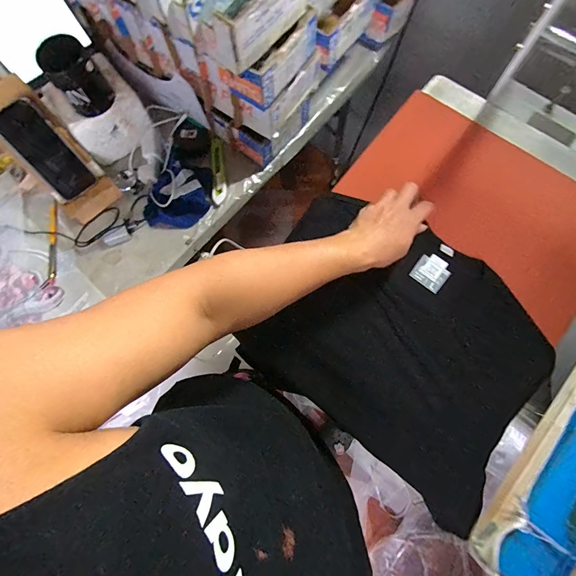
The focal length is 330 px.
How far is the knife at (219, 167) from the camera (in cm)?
70.3
